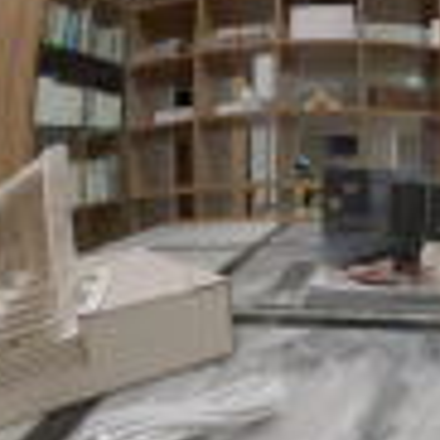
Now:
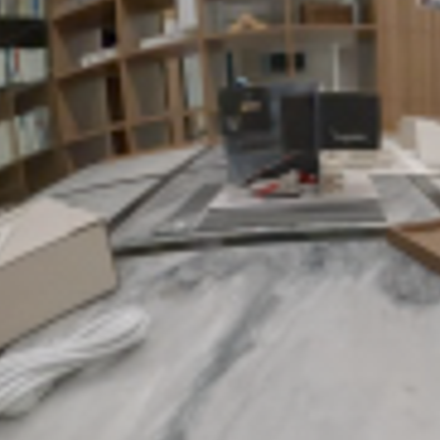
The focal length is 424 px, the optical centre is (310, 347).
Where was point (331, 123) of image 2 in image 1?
[437, 214]
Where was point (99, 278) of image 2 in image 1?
[216, 341]
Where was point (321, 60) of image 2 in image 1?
[380, 145]
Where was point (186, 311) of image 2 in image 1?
[314, 388]
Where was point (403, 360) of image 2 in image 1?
out of view
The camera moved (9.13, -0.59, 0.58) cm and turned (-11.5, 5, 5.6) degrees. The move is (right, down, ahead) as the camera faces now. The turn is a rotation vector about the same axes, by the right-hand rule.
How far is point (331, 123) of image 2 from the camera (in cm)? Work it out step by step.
In image 1: (437, 214)
Lens distortion: too large to triangulate
Depth ≈ 59.1 cm
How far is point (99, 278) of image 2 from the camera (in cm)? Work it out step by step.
In image 1: (216, 341)
Lens distortion: too large to triangulate
Depth ≈ 43.3 cm
